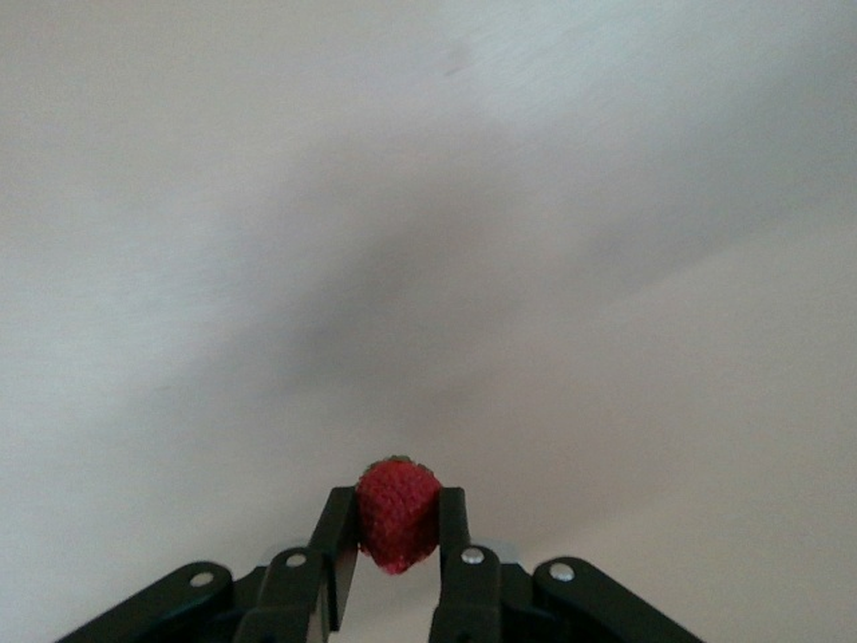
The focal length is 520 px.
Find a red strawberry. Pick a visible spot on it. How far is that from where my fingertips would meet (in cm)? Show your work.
Where the fingertips would meet: at (397, 512), depth ≈ 16.4 cm
Red strawberry: at (397, 489), depth ≈ 15.6 cm
Forward = object depth − fingertip depth = 15.6 − 16.4 = -0.8 cm
Right of the fingertips ≈ 0.0 cm
Down from the fingertips ≈ -1.0 cm
Distance = √(forward² + right² + down²) = √((-0.8)² + 0.0² + (-1.0)²) = 1.3 cm
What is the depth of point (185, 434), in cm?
32.4
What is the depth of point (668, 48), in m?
0.228
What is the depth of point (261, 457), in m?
0.327
